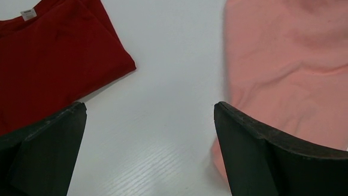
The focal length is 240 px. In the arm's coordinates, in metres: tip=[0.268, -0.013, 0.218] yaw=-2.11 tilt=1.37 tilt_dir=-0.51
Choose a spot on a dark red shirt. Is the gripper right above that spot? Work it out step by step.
Dark red shirt: pixel (37, 65)
Going straight down, the gripper lands at: (172, 158)
Offset right in the image ≈ -0.224 m
Offset up in the image ≈ 0.150 m
Image right, in the arm's axes = (cos(yaw), sin(yaw)) = (cos(-2.11), sin(-2.11)) = (-0.513, -0.858)
Image up, in the arm's axes = (-sin(yaw), cos(yaw)) = (0.858, -0.513)
Move = offset right × image right + offset up × image up = -0.224 × (-0.513, -0.858) + 0.150 × (0.858, -0.513) = (0.244, 0.115) m
Target = tip + move = (0.268, -0.013) + (0.244, 0.115) = (0.512, 0.102) m
Distance to move = √(0.244² + 0.115²) = 0.270 m
Lined up (within 0.02 m)? 0.270 ≥ 0.02, so no
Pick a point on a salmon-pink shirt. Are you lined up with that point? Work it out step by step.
Salmon-pink shirt: pixel (288, 41)
Going straight down, the gripper lands at: (172, 158)
Offset right in the image ≈ 0.198 m
Offset up in the image ≈ 0.181 m
Image right, in the arm's axes = (cos(yaw), sin(yaw)) = (cos(-2.11), sin(-2.11)) = (-0.513, -0.858)
Image up, in the arm's axes = (-sin(yaw), cos(yaw)) = (0.858, -0.513)
Move = offset right × image right + offset up × image up = 0.198 × (-0.513, -0.858) + 0.181 × (0.858, -0.513) = (0.054, -0.263) m
Target = tip + move = (0.268, -0.013) + (0.054, -0.263) = (0.322, -0.276) m
Distance to move = √(0.054² + (-0.263)²) = 0.268 m
Lined up (within 0.02 m)? 0.268 ≥ 0.02, so no
